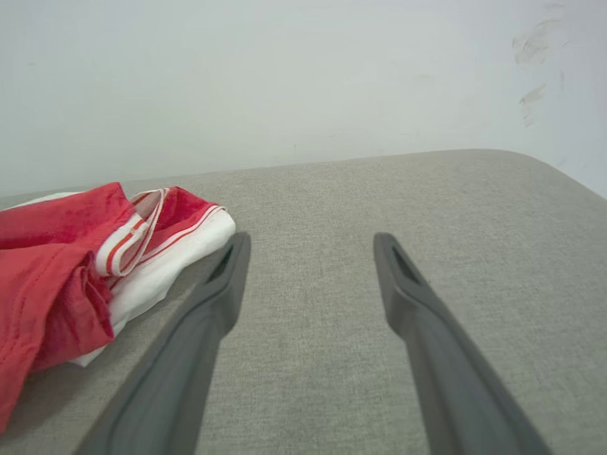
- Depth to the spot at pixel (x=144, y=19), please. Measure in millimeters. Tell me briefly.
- The depth of the spot at pixel (x=144, y=19) is 466 mm.
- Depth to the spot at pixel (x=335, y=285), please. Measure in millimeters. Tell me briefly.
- The depth of the spot at pixel (x=335, y=285) is 229 mm.
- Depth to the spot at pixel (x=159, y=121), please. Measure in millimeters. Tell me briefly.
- The depth of the spot at pixel (x=159, y=121) is 554 mm.
